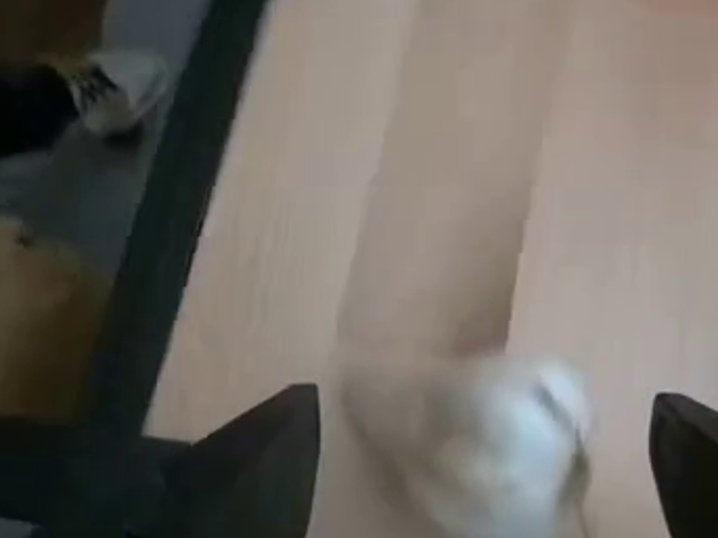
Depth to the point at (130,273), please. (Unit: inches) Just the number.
8.1
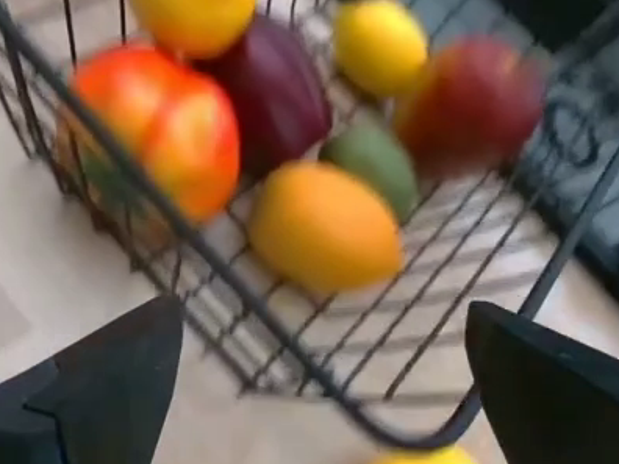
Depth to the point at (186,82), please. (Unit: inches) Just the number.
7.8
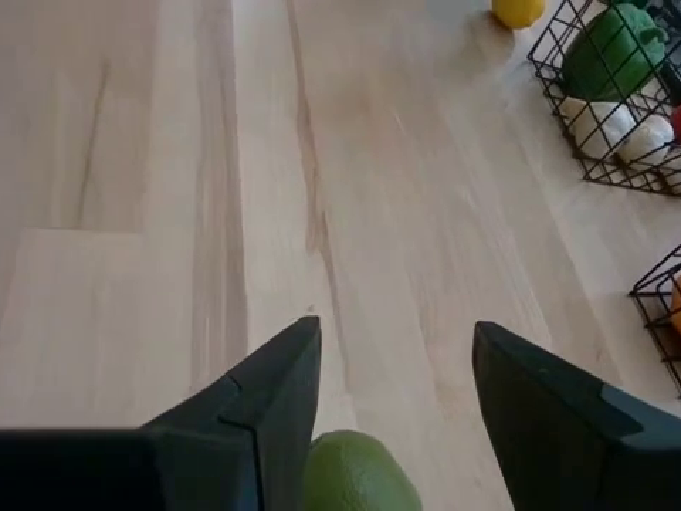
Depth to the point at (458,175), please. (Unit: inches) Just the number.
12.8
